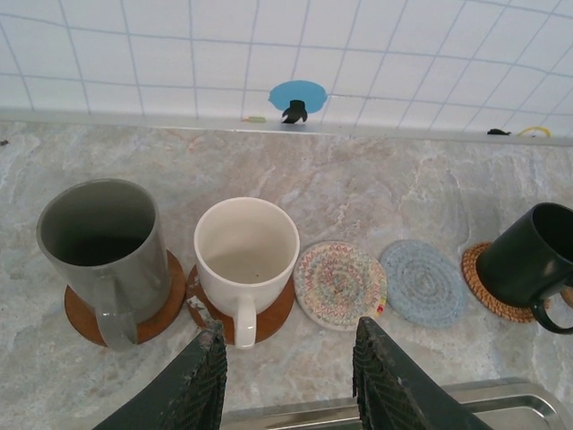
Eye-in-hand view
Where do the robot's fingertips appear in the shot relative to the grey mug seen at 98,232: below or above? below
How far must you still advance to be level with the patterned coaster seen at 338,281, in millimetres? 240 millimetres
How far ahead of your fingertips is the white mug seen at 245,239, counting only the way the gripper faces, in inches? 8.3 inches
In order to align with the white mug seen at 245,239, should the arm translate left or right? left
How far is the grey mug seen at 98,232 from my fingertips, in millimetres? 263 millimetres
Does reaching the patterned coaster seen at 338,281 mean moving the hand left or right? right
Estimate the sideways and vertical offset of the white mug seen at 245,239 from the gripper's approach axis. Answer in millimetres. left by 39 millimetres and down by 97 millimetres
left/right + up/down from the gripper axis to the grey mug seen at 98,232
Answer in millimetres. left by 163 millimetres and down by 78 millimetres
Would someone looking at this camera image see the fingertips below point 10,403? no
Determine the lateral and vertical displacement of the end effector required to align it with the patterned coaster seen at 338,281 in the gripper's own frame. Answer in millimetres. right by 56 millimetres and down by 167 millimetres
